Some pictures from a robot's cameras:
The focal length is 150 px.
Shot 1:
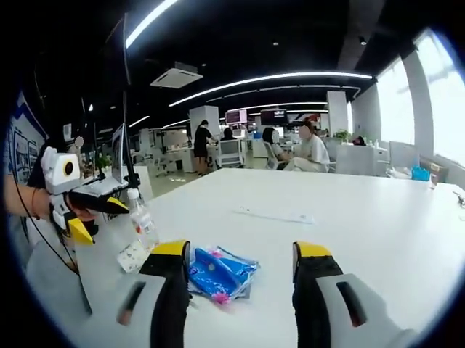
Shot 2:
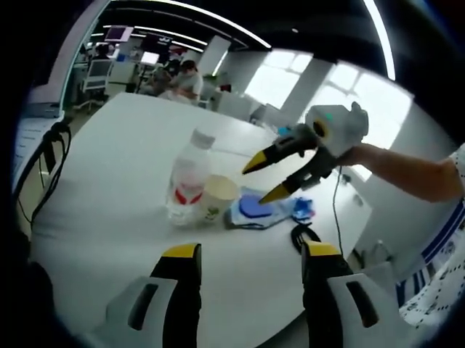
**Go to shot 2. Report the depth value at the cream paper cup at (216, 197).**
9.9 inches

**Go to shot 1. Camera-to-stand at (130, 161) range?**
24.2 inches

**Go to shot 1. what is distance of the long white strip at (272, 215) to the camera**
20.0 inches

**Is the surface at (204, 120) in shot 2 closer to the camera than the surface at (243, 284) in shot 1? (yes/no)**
no

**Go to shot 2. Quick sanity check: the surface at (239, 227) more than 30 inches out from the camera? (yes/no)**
no

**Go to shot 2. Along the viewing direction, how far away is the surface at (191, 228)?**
10.6 inches

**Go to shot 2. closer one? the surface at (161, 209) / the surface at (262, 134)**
the surface at (161, 209)

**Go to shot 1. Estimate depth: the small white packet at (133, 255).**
10.0 inches

